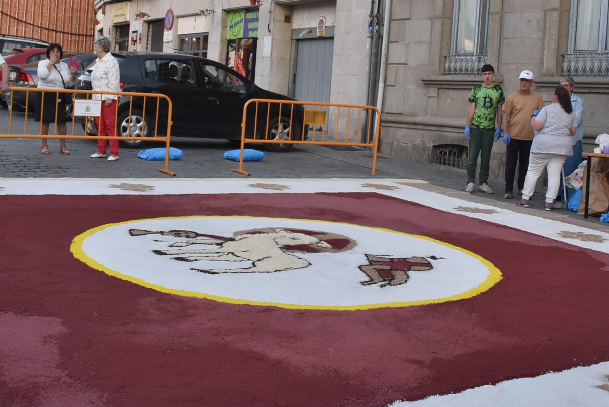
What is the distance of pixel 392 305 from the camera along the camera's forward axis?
17.8 ft

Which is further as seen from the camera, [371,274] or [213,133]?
[213,133]

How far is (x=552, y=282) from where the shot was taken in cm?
638

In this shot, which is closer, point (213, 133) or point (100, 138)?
point (100, 138)

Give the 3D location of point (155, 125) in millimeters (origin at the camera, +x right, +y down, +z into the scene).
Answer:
(-2366, -1256, 13369)

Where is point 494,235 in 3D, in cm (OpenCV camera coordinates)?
(194, 32, 843)

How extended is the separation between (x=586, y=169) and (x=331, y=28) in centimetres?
975

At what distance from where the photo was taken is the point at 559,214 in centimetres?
1056

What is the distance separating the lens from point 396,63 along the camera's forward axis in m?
16.7

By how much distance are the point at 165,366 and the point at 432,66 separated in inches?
498

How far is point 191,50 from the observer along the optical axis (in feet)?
81.3

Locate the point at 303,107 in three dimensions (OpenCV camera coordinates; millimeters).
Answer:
(-10, -1807, 15562)

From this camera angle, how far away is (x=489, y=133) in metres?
11.8

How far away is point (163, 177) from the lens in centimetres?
1113

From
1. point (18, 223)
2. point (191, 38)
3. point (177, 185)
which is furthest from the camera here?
point (191, 38)

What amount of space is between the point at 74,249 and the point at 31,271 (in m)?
0.77

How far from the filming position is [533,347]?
4.71 m

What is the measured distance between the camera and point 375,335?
476 cm

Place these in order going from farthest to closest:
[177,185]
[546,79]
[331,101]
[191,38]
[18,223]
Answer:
[191,38] > [331,101] > [546,79] > [177,185] > [18,223]

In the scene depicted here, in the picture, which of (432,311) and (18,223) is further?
(18,223)

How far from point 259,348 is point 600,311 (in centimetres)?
251

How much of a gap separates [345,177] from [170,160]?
274cm

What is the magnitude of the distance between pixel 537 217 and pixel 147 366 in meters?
7.05
